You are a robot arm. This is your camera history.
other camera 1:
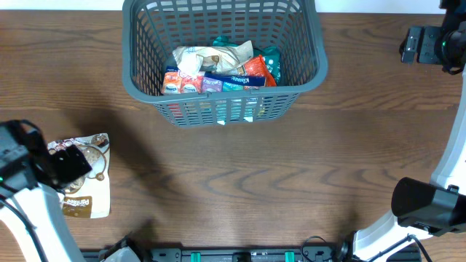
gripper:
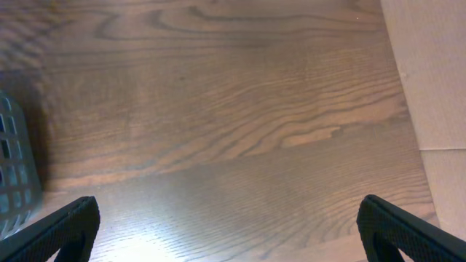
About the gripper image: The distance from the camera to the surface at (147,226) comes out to 386 mm.
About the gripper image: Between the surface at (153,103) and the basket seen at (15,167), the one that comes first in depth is the basket seen at (15,167).
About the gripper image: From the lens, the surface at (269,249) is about 405 mm away.
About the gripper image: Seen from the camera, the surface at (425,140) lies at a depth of 447 mm.
